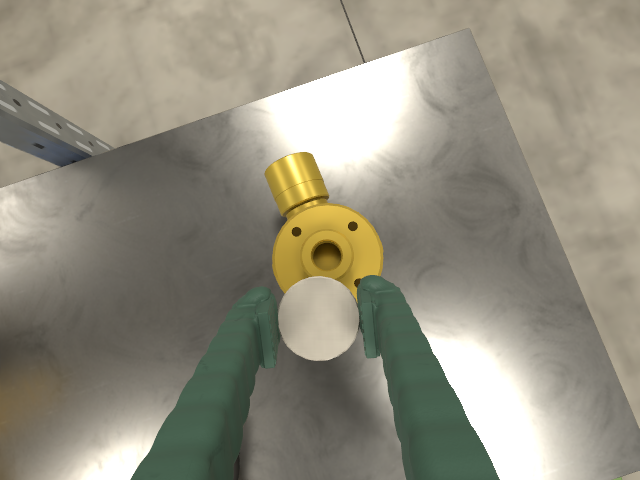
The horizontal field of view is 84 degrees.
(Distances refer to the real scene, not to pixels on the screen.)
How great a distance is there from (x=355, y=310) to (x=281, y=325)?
48 mm

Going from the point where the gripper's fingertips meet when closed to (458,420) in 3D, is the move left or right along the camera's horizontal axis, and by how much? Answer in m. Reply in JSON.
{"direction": "right", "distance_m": 0.038}

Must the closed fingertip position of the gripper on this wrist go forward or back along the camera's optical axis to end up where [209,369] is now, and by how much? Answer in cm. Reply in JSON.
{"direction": "back", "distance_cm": 8.9}

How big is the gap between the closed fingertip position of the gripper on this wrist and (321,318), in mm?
4

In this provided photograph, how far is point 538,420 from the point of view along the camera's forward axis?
504 mm

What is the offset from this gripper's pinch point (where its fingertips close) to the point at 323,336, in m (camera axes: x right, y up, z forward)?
(0.003, -0.013, -0.004)

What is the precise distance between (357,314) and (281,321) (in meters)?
0.049

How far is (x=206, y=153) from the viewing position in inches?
22.30

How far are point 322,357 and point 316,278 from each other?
0.050 m

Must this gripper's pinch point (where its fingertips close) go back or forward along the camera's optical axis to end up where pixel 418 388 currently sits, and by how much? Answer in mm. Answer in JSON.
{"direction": "back", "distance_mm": 118}

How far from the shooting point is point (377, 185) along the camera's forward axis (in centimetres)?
55.0

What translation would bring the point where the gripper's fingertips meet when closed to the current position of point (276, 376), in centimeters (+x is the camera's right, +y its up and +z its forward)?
(-6.3, -15.4, 29.6)

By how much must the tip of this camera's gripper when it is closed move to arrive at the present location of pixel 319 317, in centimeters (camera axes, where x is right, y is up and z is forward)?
(0.1, -0.1, -0.3)

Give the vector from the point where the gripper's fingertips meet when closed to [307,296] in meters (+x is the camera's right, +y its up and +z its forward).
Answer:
(-0.007, 0.012, -0.002)

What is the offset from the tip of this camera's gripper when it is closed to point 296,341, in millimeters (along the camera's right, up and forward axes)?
(-14, -16, -4)

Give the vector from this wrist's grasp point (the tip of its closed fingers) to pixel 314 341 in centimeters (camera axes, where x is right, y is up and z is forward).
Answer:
(-0.2, -1.6, -0.4)

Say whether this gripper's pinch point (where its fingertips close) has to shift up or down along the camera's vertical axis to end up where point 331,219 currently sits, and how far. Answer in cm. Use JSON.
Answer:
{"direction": "up", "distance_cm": 6.6}

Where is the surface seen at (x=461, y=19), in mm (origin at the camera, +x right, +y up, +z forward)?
(594, 925, 1489)

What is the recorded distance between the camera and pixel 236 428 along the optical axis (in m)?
0.125

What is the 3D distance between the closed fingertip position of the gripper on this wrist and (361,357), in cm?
32.6
